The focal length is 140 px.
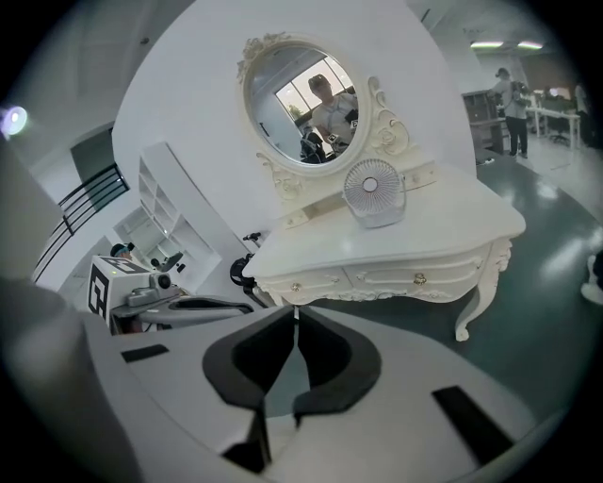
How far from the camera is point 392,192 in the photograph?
0.966 ft

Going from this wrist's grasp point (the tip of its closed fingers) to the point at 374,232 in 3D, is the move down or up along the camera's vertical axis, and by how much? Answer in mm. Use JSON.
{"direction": "up", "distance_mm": 72}

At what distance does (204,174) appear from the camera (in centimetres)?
91.2

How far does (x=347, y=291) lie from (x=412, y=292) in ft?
0.701

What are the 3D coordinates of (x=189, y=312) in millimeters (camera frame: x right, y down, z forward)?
(-100, 67, 102)

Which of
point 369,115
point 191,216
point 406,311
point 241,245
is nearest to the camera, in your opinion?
point 369,115

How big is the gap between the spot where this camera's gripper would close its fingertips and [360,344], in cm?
6.2

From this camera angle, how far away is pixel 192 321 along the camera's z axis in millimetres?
95

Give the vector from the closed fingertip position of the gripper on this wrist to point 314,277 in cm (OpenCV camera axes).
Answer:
(5.8, 8.0, 37.4)

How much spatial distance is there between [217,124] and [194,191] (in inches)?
24.04

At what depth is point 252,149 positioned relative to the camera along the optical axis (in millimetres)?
677

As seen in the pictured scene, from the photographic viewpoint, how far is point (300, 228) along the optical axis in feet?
2.265

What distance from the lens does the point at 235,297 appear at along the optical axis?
1138 mm

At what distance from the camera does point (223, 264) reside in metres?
1.126

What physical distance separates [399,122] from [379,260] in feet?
1.679

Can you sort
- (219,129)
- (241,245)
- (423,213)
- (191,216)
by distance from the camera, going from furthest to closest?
(241,245) > (191,216) > (219,129) > (423,213)

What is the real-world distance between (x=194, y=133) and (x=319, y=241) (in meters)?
1.109

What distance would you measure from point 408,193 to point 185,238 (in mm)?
2006

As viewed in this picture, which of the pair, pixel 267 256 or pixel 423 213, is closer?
pixel 423 213

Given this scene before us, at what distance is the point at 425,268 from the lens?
270mm

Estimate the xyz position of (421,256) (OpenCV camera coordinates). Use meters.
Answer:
(0.259, 0.036, 0.247)

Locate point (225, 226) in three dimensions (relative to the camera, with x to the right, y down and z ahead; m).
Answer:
(-0.670, -0.113, 1.203)

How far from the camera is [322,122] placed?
1.672 ft

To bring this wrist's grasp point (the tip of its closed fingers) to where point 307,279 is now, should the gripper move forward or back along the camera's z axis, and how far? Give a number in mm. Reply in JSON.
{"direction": "forward", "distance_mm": 393}

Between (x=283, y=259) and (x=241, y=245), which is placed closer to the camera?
(x=283, y=259)

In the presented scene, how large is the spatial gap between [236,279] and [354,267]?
895 millimetres

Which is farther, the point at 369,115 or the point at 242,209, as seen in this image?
the point at 242,209
